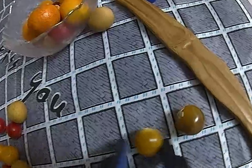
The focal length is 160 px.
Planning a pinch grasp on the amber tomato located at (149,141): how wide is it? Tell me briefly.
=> 21 millimeters wide.
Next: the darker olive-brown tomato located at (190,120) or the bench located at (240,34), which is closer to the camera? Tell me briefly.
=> The darker olive-brown tomato is nearer the lens.
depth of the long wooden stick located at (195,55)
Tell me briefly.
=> That's 131 millimeters.
